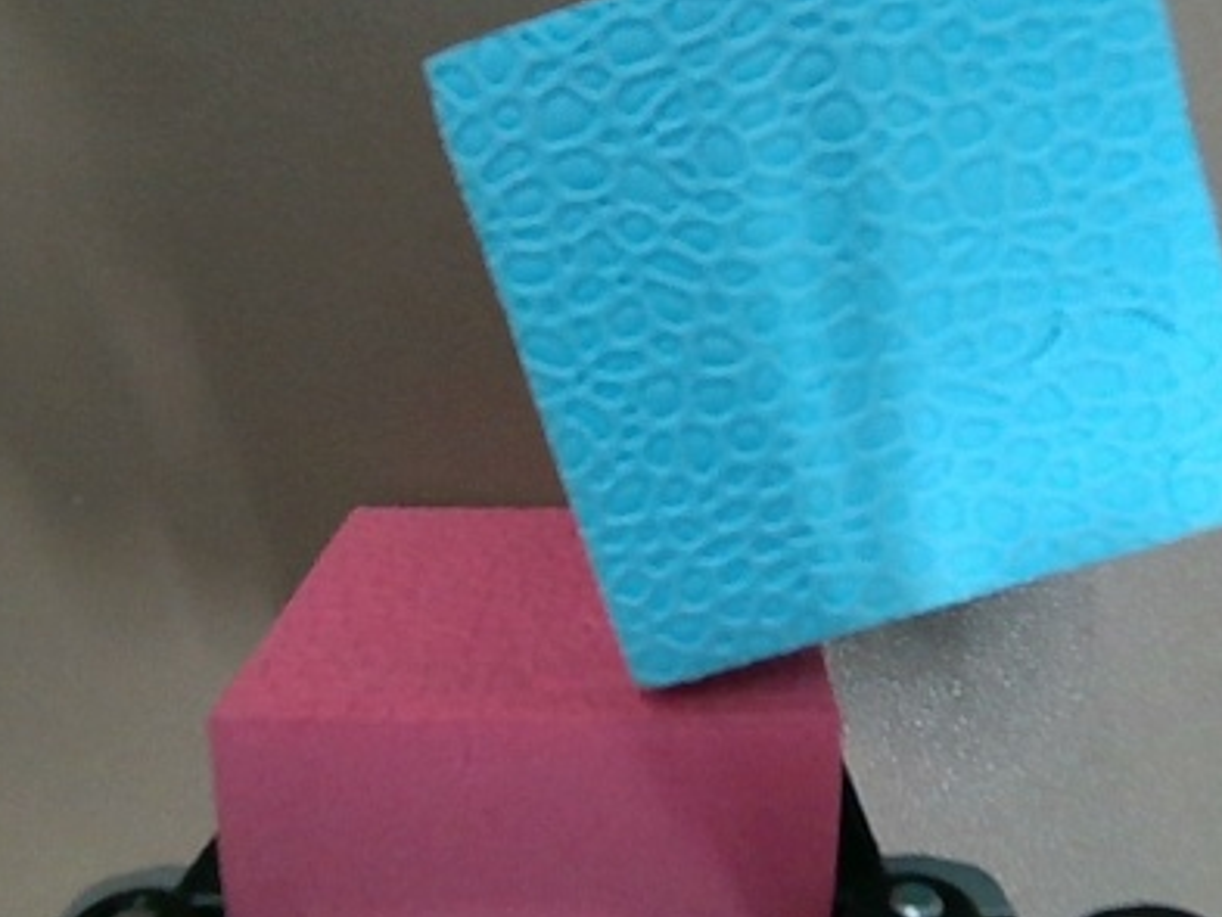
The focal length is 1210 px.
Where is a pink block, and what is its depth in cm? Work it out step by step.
Position in the image: (517, 868)
Edge pixels: (219, 797), (837, 797)
Apparent size = 837 - 219 = 618 px
True size ≈ 5.7 cm
Distance = focal length * true size / apparent size = 1210 * 5.7 / 618 = 11.2 cm
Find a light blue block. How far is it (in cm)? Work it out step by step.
Position in the image: (841, 206)
Edge pixels: (533, 383), (1200, 161)
Apparent size = sqrt((1200 - 533)^2 + (383 - 161)^2) = 703 px
True size ≈ 5.7 cm
Distance = focal length * true size / apparent size = 1210 * 5.7 / 703 = 9.8 cm
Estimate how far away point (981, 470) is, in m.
0.100
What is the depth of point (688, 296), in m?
0.100
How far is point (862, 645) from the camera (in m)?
0.169
